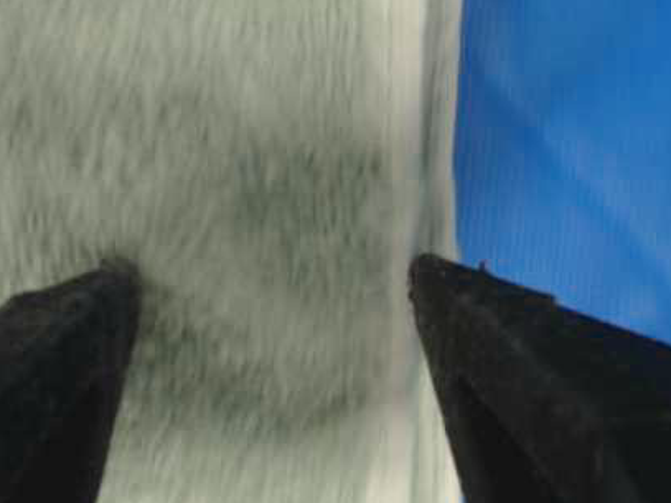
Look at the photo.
The towel near (89, 35) — depth in meters? A rough figure will do. Answer: Judging by eye, the towel near (89, 35) is 0.15 metres from the camera.
In terms of distance from the camera, does pixel (134, 173) exceed pixel (520, 502)? Yes or no? Answer: Yes
Work out which of pixel (83, 442) and pixel (185, 371) is closer to the camera. Answer: Depth-wise, of pixel (83, 442) and pixel (185, 371), the nearer is pixel (83, 442).
depth of pixel (15, 94)
Give it in meters. A rough figure will do. Answer: The depth of pixel (15, 94) is 0.15 metres.
Compute the depth of pixel (168, 441) in camera coordinates. Give it in meters. A rough figure will do. Answer: Pixel (168, 441) appears at a camera distance of 0.16 metres.
Depth of pixel (307, 385) from the viewer in meters? A rough figure will do. Answer: The distance between the lens and pixel (307, 385) is 0.16 metres.
